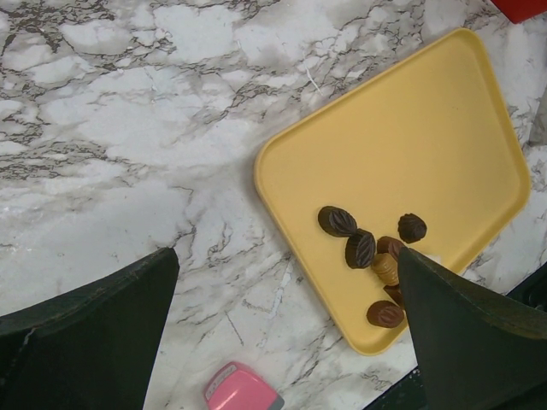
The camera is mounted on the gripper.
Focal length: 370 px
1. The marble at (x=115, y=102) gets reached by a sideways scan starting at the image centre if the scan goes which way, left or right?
Left.
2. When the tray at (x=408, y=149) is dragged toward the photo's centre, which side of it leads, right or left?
Left.
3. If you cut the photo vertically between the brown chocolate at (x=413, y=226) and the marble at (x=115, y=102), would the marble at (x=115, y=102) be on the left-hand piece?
Yes.
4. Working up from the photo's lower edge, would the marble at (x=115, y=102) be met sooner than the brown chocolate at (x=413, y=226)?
No.
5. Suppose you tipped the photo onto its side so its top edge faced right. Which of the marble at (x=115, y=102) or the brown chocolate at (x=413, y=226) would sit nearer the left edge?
The brown chocolate.
